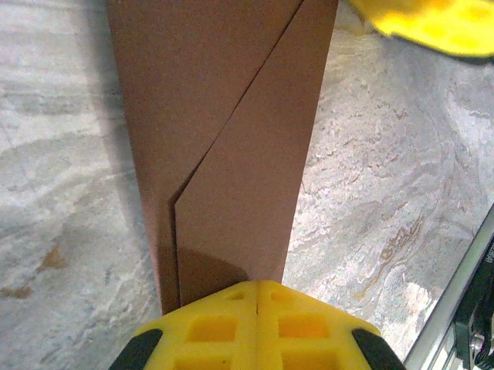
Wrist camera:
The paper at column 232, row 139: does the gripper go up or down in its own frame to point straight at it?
Up.
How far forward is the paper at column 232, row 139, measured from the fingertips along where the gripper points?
1.1 cm.
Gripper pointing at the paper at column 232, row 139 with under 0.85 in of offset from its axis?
No.
